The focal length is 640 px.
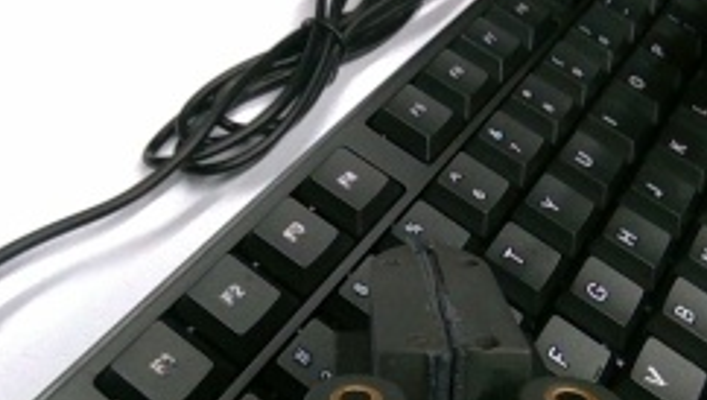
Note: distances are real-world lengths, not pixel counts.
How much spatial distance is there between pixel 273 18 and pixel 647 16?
0.390ft

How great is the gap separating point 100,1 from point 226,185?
82mm

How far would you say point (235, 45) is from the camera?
0.655ft

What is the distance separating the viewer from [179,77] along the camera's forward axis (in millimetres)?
188

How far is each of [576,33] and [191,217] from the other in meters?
0.12

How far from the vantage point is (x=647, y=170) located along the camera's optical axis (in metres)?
0.16

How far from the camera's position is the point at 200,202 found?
16.2cm

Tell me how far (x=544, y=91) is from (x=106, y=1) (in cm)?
13.5

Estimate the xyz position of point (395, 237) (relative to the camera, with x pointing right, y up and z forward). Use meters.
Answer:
(0.009, -0.008, 0.137)

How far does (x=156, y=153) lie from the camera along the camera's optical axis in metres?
0.17

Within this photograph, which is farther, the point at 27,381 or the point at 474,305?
the point at 27,381

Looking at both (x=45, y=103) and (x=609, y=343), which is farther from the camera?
(x=45, y=103)

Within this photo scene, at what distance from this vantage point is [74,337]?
13.7 centimetres

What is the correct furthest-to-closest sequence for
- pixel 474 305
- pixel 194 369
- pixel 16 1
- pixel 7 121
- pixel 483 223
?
1. pixel 16 1
2. pixel 7 121
3. pixel 483 223
4. pixel 194 369
5. pixel 474 305

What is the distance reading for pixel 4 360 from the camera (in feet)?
0.43

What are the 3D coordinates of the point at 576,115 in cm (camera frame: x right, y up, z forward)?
(6.1, 2.3, 17.4)

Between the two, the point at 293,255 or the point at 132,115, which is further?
the point at 132,115

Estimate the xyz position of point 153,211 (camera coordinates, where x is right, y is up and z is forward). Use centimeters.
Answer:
(-5.0, -0.3, 15.9)

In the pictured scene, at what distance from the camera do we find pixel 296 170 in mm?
148

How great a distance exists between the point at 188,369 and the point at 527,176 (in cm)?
9.2

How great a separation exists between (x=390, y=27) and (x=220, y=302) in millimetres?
120

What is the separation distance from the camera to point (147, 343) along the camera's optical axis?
11.5 centimetres

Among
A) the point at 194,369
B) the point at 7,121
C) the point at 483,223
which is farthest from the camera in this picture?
the point at 7,121
